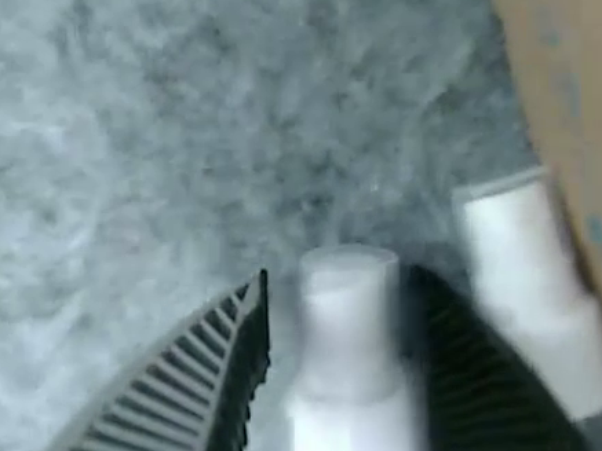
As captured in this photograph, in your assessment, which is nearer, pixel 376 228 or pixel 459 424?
pixel 459 424

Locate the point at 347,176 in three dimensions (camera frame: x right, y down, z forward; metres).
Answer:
(0.009, -0.010, 0.121)

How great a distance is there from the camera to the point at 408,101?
4.57 inches

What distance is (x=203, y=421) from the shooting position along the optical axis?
9.3 centimetres

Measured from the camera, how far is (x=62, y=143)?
124 mm

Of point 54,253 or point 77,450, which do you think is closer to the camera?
point 77,450

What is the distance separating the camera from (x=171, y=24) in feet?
0.379

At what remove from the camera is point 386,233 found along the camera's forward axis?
12.4 cm

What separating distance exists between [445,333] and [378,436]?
0.86 inches

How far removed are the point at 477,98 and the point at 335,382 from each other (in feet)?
0.195

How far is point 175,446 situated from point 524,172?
0.260 ft

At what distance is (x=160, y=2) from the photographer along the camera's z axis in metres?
0.114

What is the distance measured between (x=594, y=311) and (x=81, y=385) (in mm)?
107

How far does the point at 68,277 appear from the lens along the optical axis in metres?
0.132

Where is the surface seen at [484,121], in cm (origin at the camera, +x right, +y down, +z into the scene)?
(3.5, -2.0, 11.6)

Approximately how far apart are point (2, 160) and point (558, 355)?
4.38 inches

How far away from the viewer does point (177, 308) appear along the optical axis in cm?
13.2

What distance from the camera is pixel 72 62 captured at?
11.9 centimetres

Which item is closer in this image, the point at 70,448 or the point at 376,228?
the point at 70,448

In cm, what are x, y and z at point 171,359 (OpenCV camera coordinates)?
(-2.1, 2.2, 10.4)
